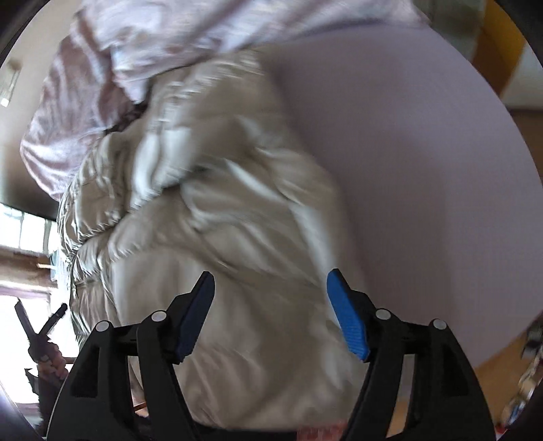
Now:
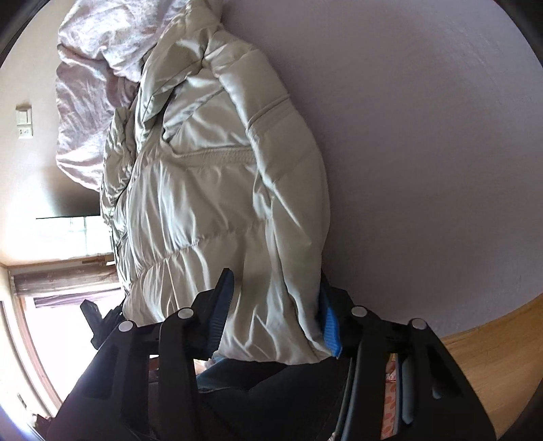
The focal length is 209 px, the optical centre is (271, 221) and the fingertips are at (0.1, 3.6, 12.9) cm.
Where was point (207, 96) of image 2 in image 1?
[269, 213]
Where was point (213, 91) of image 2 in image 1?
[279, 211]
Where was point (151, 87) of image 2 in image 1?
[190, 156]
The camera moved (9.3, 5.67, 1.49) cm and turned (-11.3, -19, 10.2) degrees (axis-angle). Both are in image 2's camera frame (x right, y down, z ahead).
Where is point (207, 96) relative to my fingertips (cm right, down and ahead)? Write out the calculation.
In image 1: (269, 213)
Lens distortion: too large to triangulate
Depth ≈ 11.9 cm
Right of the camera ≈ -4.3 cm
Down from the camera ≈ -8.5 cm
From the fingertips = (right, down, depth) − fingertips = (-4.3, -8.5, 11.9) − (0.1, 3.6, 12.9) = (-4.4, -12.1, -1.0) cm
Would the fingertips close on that exact spot? no
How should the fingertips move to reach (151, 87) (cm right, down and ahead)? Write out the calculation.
In image 1: (190, 156)
Lens distortion: too large to triangulate
Depth ≈ 15.4 cm
Right of the camera ≈ -12.1 cm
Down from the camera ≈ -13.7 cm
From the fingertips = (right, down, depth) − fingertips = (-12.1, -13.7, 15.4) − (0.1, 3.6, 12.9) = (-12.2, -17.3, 2.5) cm
Would the fingertips close on that exact spot? no
